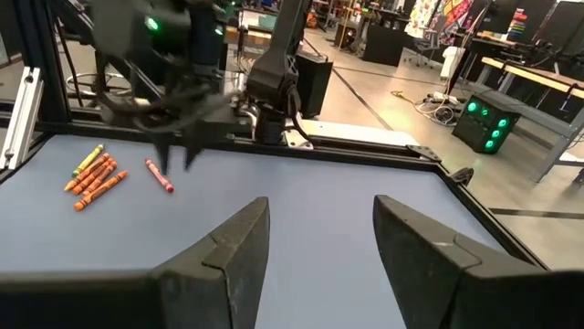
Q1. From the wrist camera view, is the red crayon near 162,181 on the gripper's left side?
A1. yes

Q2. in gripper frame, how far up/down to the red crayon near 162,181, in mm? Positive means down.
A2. 121

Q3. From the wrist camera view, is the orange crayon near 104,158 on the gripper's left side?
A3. yes

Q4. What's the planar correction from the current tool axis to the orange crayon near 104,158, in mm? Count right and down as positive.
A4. [-289, 93]

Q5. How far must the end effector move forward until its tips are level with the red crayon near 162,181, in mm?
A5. 298

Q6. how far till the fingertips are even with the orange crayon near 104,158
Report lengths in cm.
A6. 31.8

